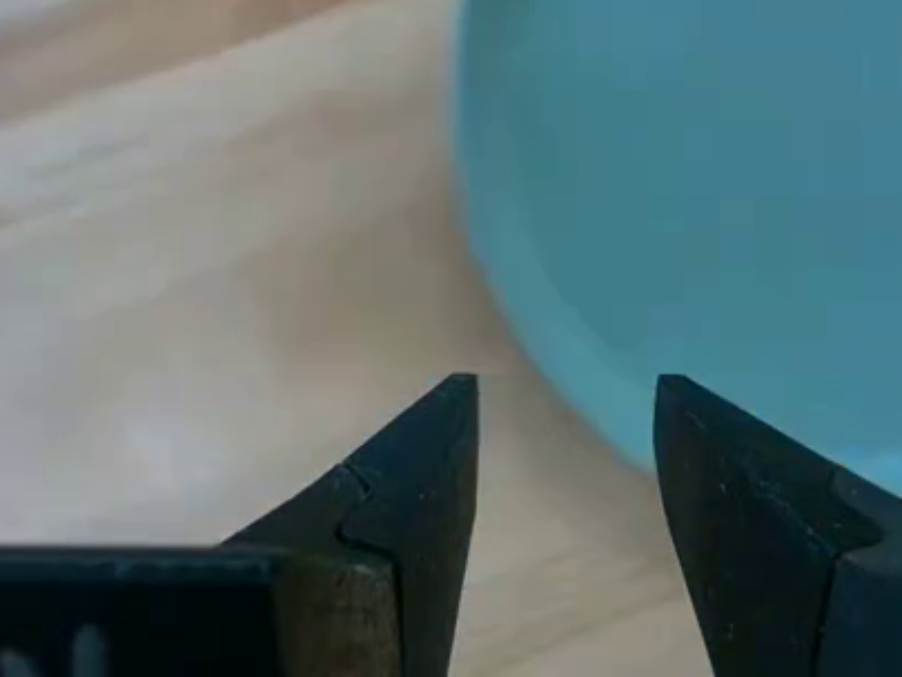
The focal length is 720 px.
Q1. on the wrist cam picture how far up or down is the light blue plate at <840, 165> from where the fingers aim
Use millimeters. Roughly is fine. Use signs: + is down.
A1. -24

Q2. is the gripper right of the light blue plate at <840, 165>
A2. no

Q3. Need depth of the light blue plate at <840, 165> from the camera. Use millimeters. Roughly is fine.
A3. 167

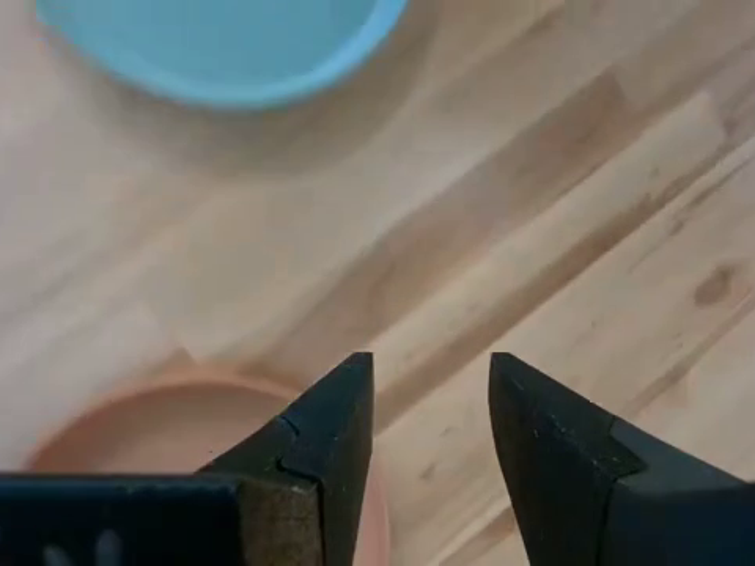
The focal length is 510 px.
Q4. on the wrist cam picture how far up or down is the light blue plate at <225, 38> from where the fingers aim
Use millimeters. Roughly is fine. Count down as positive.
A4. -84

Q5. is the gripper right of the light blue plate at <225, 38>
A5. yes

Q6. Need depth of the terracotta plate at <184, 425> from the camera. Use millimeters. Roughly is fine.
A6. 253

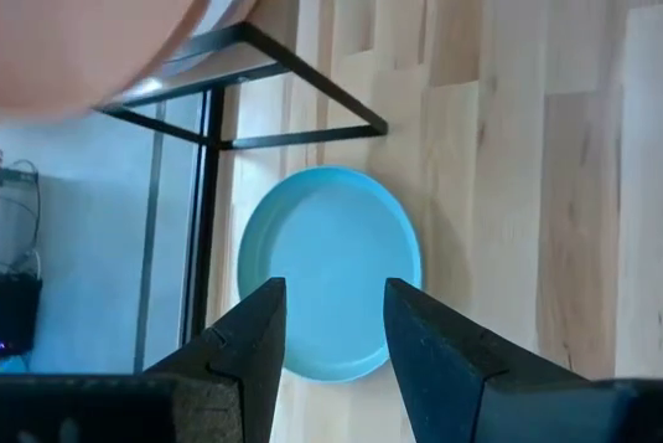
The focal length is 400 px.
Q7. Need depth of the light blue plate at <330, 273> from the camera. Use millimeters. Roughly is fine.
A7. 363

